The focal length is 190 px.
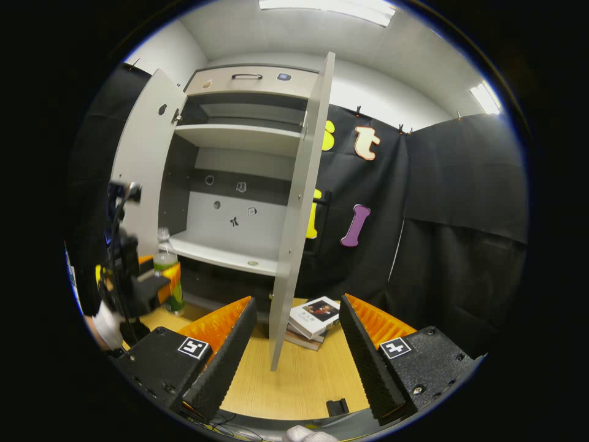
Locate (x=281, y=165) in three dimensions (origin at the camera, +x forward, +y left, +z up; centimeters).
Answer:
(76.1, 5.6, 27.0)

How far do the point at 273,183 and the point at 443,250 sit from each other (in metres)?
0.941

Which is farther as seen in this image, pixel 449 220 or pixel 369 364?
pixel 449 220

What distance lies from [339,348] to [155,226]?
0.851 metres

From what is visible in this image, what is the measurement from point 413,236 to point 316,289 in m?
0.703

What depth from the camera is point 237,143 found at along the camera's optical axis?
609 millimetres

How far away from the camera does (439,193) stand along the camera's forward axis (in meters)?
0.759

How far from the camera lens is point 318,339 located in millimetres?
525

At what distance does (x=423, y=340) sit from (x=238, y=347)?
11.1 centimetres

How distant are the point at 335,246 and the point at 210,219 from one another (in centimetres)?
68.9

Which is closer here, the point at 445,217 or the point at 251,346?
the point at 251,346

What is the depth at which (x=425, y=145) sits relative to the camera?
813 mm

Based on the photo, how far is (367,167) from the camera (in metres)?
0.989

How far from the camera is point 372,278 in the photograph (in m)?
1.070

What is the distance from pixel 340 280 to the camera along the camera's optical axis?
1.070 meters

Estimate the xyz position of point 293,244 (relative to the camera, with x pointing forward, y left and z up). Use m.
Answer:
(0.288, 0.001, -0.041)

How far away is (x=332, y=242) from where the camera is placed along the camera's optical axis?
1035 mm

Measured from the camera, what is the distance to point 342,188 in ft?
3.268

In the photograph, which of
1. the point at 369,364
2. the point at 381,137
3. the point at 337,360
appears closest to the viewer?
the point at 369,364

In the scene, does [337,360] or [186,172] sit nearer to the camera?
[337,360]

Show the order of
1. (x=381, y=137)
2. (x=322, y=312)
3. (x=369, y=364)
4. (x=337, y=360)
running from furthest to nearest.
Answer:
1. (x=381, y=137)
2. (x=322, y=312)
3. (x=337, y=360)
4. (x=369, y=364)

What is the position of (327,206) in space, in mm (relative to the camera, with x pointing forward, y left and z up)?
(980, -177, 88)

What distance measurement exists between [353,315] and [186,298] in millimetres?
742
